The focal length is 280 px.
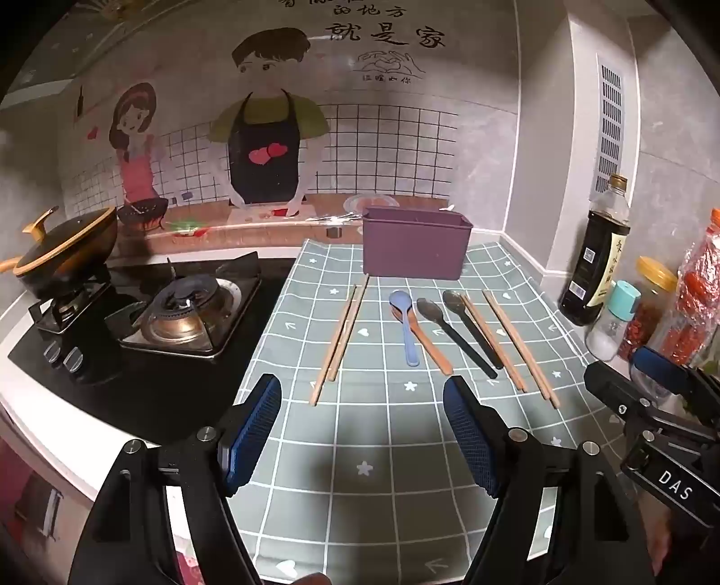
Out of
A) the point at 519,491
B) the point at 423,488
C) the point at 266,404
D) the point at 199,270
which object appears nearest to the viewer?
the point at 519,491

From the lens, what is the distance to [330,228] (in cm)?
57.5

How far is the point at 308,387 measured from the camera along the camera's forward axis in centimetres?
27.9

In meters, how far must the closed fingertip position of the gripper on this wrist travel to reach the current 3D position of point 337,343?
0.208

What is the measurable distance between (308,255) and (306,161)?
0.198 m

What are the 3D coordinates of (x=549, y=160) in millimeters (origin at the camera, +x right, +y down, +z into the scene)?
(339, -260, 364)

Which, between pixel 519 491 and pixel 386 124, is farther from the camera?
pixel 386 124

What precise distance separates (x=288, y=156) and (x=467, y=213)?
404 millimetres

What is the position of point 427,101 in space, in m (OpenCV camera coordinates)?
(0.131, -0.400, 0.429)

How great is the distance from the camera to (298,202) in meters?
0.554

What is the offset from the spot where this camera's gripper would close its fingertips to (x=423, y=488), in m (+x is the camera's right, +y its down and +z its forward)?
(0.052, 0.117, 0.058)

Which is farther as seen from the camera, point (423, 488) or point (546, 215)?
point (546, 215)

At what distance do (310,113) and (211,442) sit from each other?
0.569 m

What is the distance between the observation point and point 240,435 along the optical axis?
70 millimetres

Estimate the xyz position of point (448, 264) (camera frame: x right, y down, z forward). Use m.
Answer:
(0.153, -0.070, 0.465)

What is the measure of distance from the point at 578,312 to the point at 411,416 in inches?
13.91

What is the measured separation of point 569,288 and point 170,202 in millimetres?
878

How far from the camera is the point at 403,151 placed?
492mm

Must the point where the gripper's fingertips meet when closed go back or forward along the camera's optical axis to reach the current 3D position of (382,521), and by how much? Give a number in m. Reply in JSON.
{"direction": "forward", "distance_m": 0.033}

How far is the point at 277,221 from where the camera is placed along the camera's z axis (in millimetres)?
575

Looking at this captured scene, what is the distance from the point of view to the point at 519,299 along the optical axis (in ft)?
1.409

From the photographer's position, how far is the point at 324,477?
0.196 meters

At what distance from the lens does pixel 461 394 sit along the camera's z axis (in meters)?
0.094

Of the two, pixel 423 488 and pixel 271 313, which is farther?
pixel 271 313

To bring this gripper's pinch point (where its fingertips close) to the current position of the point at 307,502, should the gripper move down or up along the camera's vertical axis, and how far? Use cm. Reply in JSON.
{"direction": "down", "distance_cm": 12.2}

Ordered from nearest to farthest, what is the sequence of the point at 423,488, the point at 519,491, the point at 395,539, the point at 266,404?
1. the point at 519,491
2. the point at 266,404
3. the point at 395,539
4. the point at 423,488

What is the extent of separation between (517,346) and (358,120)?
487 mm
